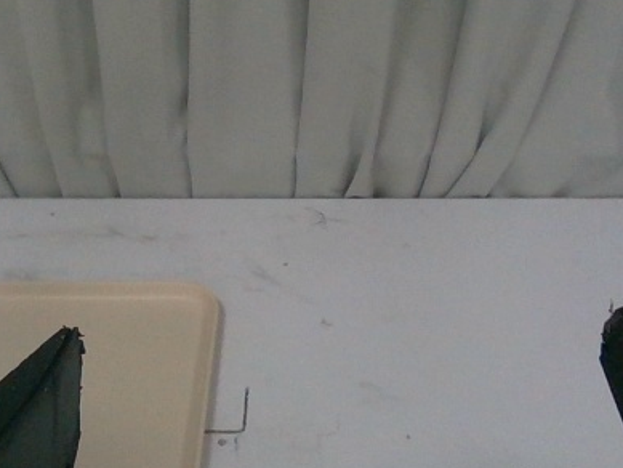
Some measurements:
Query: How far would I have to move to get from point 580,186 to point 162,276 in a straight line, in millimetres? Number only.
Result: 409
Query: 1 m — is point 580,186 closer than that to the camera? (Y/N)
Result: Y
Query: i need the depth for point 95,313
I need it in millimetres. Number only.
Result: 486
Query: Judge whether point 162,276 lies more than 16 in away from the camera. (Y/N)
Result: Y
